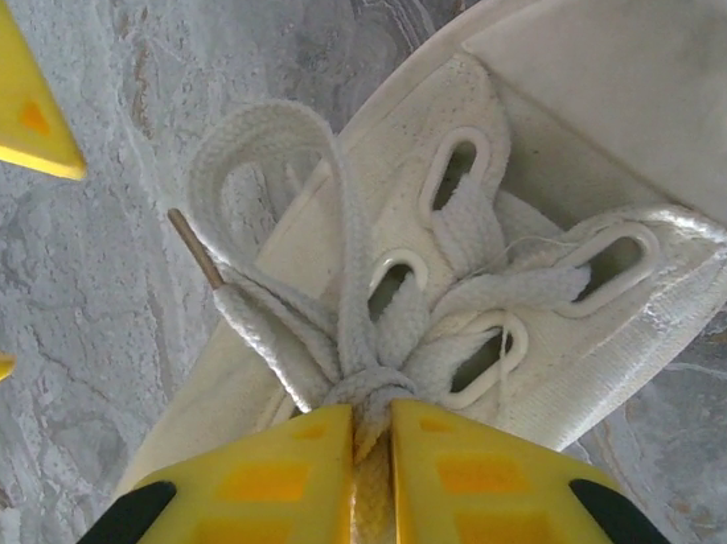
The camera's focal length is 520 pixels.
Q1. What's the left/right, up/down, in/out move that gets the jaws onto the knot seen at (370, 388)? Answer in a sentence.
A1. It needs 1 mm to the left, 7 mm up and 2 mm forward.

Q2. How much farther forward along the tool axis is the shoe seen at (602, 102) than the fingertips? Tell me briefly.
A2. 34 mm ahead.

Q3. Please report the left/right offset of the shoe seen at (602, 102) from the gripper. Tell me briefly.
A3. 46 mm to the right, roughly.

Q4. vertical offset of the shoe seen at (602, 102) from the tool axis in the gripper frame? Tell me briefly.
A4. Jog 52 mm up.

